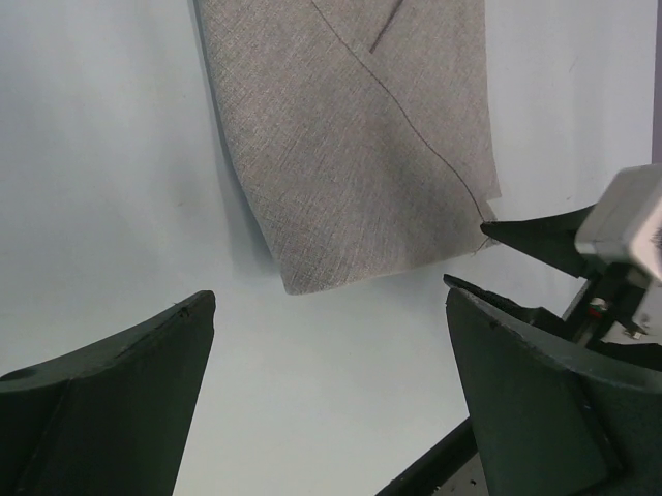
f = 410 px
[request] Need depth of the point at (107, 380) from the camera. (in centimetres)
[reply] Close to 8.0 cm.
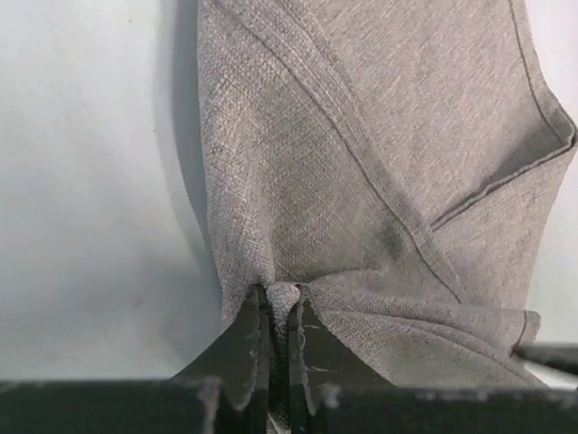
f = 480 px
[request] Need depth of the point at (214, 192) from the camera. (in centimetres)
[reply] Close to 14.2 cm.
